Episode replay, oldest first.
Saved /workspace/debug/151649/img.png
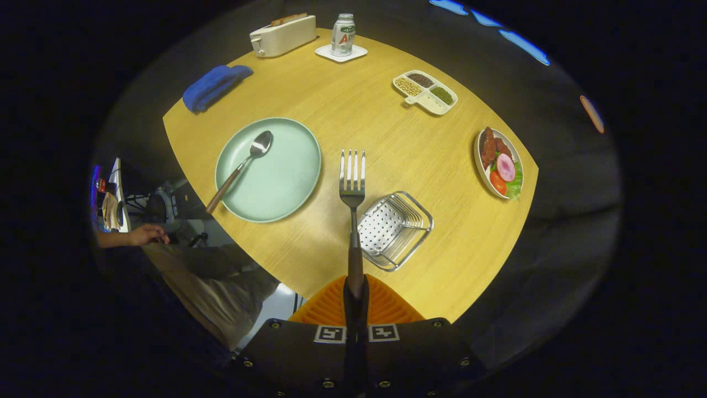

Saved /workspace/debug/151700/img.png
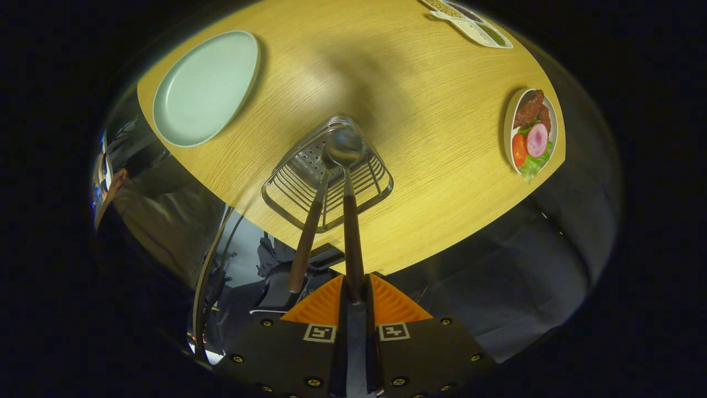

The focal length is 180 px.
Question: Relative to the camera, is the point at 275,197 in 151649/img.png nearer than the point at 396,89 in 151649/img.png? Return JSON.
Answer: {"result": true}

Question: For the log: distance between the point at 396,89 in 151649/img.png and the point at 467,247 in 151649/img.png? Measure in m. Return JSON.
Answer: {"result_m": 0.447}

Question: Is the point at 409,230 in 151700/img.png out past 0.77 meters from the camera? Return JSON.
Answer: {"result": false}

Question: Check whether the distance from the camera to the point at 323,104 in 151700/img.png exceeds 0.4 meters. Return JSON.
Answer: {"result": false}

